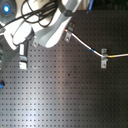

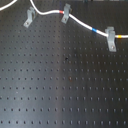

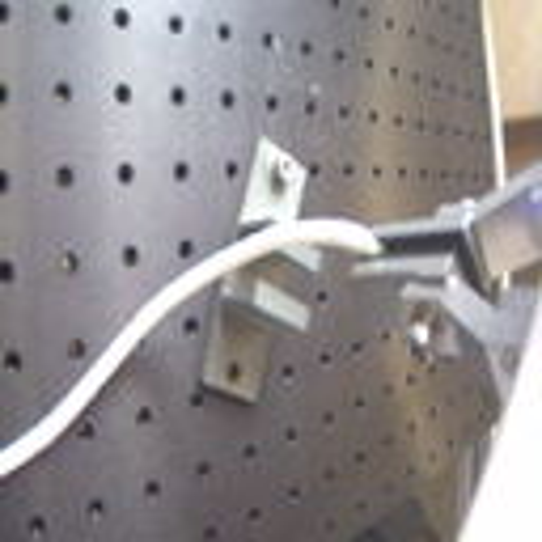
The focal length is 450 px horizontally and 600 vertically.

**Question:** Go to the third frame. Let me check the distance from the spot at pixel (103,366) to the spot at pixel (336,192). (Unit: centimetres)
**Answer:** About 13.9 cm.

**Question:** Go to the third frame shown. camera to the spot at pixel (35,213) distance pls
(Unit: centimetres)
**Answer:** About 14.8 cm.

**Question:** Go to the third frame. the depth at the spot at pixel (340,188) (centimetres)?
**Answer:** About 23.8 cm.

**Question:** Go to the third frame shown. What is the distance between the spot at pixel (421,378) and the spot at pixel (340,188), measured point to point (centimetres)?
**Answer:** About 11.8 cm.

